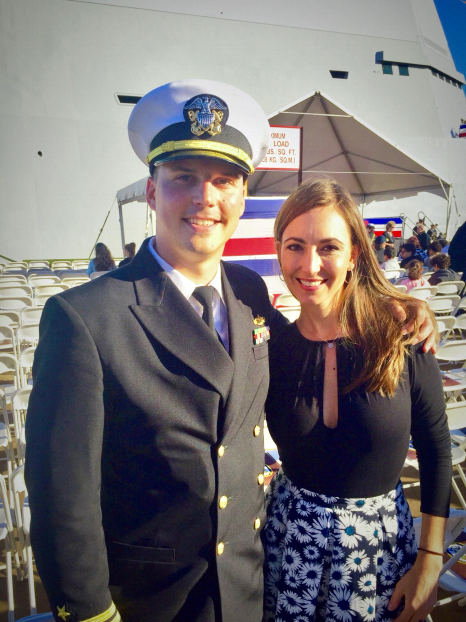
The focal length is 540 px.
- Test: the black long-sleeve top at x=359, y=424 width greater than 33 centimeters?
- Yes.
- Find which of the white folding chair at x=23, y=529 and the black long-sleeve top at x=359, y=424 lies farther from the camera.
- The white folding chair.
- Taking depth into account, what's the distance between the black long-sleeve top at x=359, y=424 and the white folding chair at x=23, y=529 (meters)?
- Approx. 1.234 meters.
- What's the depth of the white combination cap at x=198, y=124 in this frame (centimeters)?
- Approx. 105.9 centimeters.
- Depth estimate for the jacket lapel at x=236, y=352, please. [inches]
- Approx. 41.4 inches.
